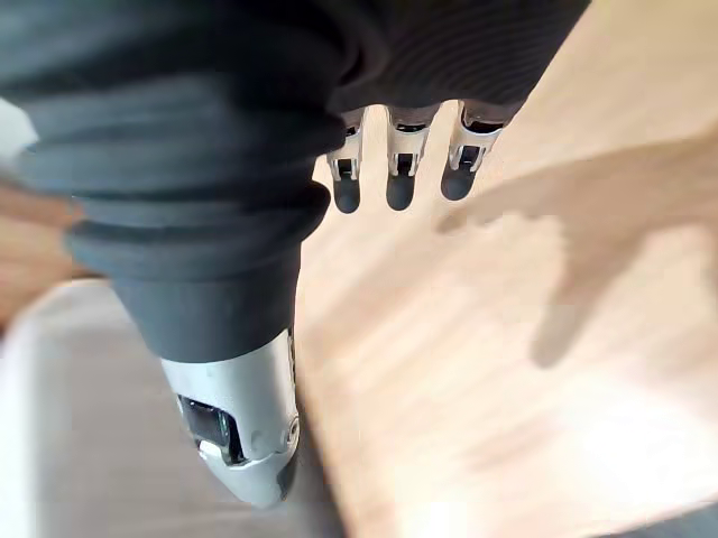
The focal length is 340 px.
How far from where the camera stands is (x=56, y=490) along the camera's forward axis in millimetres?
265

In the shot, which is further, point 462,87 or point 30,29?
point 462,87

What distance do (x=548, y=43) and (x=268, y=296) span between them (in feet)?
0.273

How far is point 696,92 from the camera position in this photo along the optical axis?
0.596 ft

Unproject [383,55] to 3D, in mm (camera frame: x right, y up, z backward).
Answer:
(6, 41, -61)

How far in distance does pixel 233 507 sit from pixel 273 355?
13.58 inches

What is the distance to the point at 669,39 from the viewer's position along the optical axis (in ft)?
0.620

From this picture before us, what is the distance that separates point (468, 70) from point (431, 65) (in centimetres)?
1.1

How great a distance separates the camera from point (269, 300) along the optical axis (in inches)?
2.43

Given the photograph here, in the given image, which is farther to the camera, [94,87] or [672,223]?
[672,223]

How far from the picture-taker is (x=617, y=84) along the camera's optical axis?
0.674 feet

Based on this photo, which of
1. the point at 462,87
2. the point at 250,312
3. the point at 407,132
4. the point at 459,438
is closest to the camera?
the point at 250,312

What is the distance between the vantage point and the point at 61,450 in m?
0.287

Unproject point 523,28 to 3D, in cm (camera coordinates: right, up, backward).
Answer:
(3.6, 5.3, -7.0)

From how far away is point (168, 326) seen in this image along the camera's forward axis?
2.31 inches

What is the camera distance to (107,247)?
0.051m

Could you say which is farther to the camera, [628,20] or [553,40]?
[628,20]

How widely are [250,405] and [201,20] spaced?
0.208 ft

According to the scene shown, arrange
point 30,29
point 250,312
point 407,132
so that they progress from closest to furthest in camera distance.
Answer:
point 30,29
point 250,312
point 407,132

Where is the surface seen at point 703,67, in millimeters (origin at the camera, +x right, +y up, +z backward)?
(195, 118, -179)

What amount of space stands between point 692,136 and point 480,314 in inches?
6.06

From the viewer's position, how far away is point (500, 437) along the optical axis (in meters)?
0.231

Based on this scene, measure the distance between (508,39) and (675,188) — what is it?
184 mm
